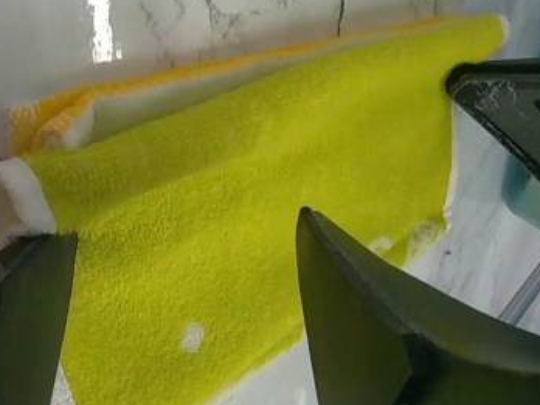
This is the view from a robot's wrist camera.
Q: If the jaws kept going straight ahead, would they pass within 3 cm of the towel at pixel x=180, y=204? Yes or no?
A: Yes
